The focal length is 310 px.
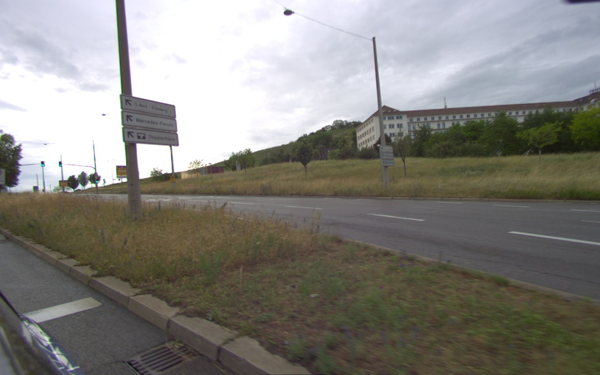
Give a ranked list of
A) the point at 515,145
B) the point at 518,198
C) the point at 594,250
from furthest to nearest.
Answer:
the point at 515,145, the point at 518,198, the point at 594,250

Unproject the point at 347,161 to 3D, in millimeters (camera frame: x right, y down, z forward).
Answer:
(8370, -4413, 54876)

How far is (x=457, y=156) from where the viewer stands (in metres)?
51.7

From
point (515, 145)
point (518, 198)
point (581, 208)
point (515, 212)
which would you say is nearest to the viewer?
point (515, 212)

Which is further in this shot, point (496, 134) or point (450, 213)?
point (496, 134)

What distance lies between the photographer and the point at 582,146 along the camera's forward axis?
55.0m

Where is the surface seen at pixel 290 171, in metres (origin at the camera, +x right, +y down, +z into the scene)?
(-1.71, -2.63, 53.11)

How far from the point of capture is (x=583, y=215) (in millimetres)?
9707

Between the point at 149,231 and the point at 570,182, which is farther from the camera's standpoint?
the point at 570,182

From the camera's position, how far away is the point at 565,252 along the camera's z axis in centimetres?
563

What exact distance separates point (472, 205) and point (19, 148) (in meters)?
49.5

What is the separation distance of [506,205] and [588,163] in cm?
2248

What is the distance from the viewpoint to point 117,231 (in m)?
7.81

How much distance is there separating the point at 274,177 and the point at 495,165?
29425 mm

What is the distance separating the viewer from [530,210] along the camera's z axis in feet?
39.2

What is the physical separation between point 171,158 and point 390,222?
4228 cm

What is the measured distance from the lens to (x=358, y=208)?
45.3ft

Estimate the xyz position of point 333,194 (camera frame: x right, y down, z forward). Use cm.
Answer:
(263, 54, 2448)

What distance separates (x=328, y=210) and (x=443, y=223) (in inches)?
224

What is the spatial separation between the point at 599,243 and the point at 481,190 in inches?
541

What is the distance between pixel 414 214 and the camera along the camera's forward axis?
451 inches

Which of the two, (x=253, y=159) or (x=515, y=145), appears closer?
(x=253, y=159)

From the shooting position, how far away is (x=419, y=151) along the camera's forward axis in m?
75.5
